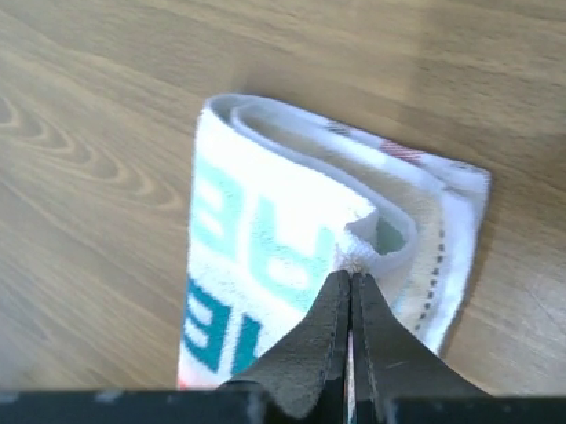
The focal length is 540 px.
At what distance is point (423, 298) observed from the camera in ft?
0.621

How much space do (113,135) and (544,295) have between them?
0.243 meters

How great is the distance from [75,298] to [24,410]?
14.71 inches

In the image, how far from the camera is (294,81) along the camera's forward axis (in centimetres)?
22.3

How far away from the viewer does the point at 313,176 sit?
18.6 centimetres

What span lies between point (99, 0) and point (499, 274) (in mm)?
241

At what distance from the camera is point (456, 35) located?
0.577 ft

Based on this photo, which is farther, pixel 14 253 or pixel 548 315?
pixel 14 253

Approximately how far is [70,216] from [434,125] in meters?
0.264

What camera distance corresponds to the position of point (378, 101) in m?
0.200

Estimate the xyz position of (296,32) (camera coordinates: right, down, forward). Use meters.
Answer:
(0.006, -0.074, 0.218)

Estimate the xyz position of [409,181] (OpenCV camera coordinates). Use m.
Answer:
(0.045, -0.012, 0.186)

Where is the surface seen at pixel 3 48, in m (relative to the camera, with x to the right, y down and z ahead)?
(-0.178, -0.105, 0.363)

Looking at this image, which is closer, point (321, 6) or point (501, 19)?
point (501, 19)

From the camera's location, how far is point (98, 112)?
1.029 feet

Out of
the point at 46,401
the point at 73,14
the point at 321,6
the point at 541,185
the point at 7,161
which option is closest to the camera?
the point at 46,401

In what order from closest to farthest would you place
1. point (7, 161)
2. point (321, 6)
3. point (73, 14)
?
point (321, 6) < point (73, 14) < point (7, 161)

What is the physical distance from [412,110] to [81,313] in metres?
0.293

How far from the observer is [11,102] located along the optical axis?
1.223ft

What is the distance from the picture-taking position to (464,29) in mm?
174

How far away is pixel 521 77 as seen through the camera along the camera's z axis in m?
0.164

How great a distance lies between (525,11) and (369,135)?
0.067 meters

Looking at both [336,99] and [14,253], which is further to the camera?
[14,253]
